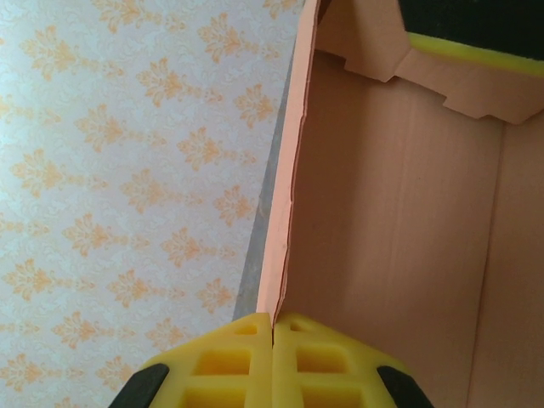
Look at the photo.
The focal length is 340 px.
Q: Which one's nearer, the point at (21, 50) or the point at (86, 369)?
A: The point at (21, 50)
Q: Give the depth of the point at (472, 150) relative to the camera.
A: 0.125 metres
Q: farther from camera: the point at (14, 182) or the point at (512, 341)?
A: The point at (14, 182)
Q: Tell me the distance between the point at (14, 182) and the point at (86, 369).
A: 0.286 metres
Q: How far into the scene is the point at (271, 83), counting from the camera?
A: 0.456 metres
